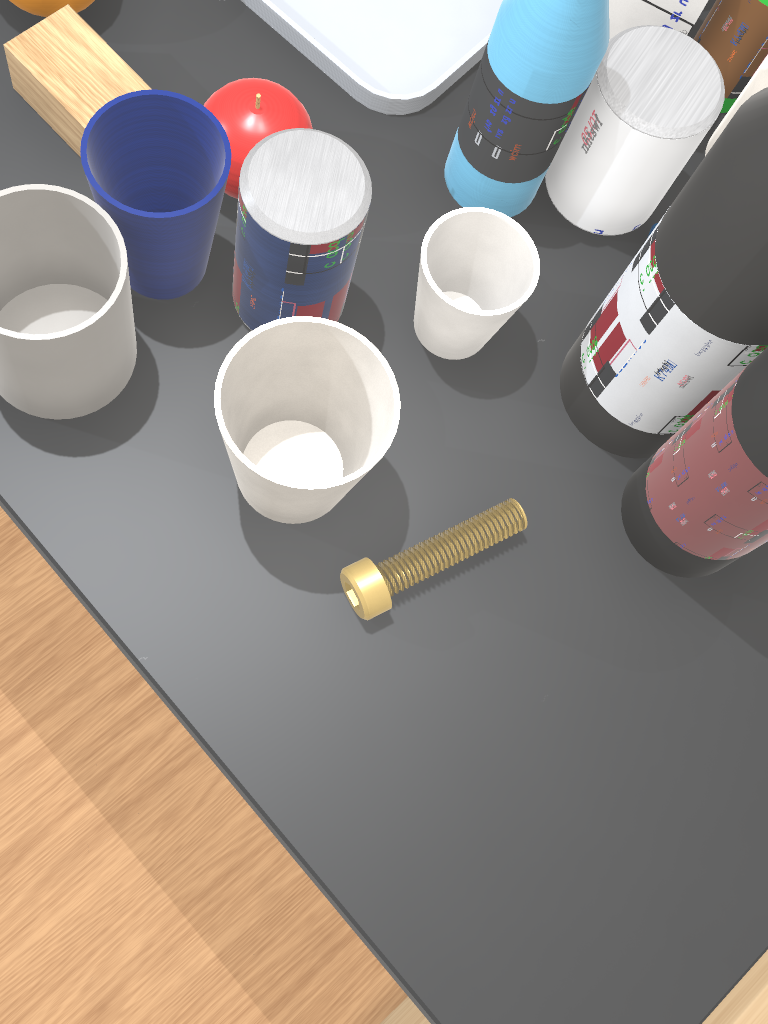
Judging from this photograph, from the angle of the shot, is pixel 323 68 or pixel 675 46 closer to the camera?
pixel 675 46

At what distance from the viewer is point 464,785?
624 mm

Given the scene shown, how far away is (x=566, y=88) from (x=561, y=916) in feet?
1.42

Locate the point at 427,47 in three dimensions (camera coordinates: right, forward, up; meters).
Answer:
(0.028, 0.760, 0.300)

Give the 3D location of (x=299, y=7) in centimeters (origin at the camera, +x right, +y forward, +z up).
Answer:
(-5.4, 75.4, 32.4)

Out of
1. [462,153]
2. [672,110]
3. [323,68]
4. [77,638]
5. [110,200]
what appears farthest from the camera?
[77,638]

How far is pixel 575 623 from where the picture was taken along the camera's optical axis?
661 mm

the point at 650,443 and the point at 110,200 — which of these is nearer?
the point at 110,200

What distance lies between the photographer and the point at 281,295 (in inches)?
24.63

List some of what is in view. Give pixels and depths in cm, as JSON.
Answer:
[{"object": "cup", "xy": [304, 414], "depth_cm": 66.1}, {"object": "block", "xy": [67, 72], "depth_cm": 67.1}]

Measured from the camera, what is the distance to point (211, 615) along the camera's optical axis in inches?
24.85

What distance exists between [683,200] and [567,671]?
0.858 ft

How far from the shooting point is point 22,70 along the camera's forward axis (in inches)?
26.60

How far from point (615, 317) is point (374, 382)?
13.1cm

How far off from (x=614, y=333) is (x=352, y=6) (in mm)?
310

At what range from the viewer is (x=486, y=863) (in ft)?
2.02

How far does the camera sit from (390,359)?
2.273 feet

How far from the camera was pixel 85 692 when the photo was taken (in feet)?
4.99
